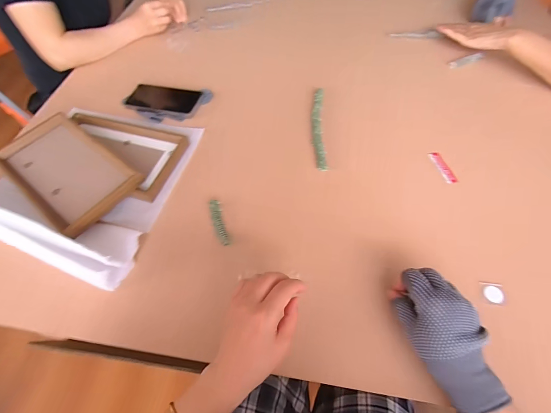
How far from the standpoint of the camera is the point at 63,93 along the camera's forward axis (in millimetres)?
659

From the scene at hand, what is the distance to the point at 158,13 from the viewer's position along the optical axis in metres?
0.714

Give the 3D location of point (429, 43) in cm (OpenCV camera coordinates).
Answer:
(37.2, -39.3, 69.2)

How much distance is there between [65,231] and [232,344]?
0.314 metres

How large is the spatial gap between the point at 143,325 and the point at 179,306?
0.055m

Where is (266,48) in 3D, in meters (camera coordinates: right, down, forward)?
(-0.024, -0.406, 0.733)

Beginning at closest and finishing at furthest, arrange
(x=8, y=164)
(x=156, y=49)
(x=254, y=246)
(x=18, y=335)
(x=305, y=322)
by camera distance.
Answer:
1. (x=305, y=322)
2. (x=254, y=246)
3. (x=8, y=164)
4. (x=156, y=49)
5. (x=18, y=335)

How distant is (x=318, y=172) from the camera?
51.2cm

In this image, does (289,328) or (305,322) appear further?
(305,322)

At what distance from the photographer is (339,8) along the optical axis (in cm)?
79.7

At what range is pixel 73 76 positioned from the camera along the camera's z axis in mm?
690

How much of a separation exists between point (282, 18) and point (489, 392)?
2.931ft

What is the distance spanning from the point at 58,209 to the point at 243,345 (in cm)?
39.3

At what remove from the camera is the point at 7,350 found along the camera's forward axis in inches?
40.23

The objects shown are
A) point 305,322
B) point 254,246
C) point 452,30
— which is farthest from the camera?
point 452,30

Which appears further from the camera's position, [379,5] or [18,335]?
[18,335]

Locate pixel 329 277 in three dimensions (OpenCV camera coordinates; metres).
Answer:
(0.078, 0.103, 0.413)

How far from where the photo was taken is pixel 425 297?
317mm

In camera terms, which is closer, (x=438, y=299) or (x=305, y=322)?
(x=438, y=299)

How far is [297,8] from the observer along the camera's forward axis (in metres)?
0.810

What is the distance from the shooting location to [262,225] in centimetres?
46.0

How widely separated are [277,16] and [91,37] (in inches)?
18.89

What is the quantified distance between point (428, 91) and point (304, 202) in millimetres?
416
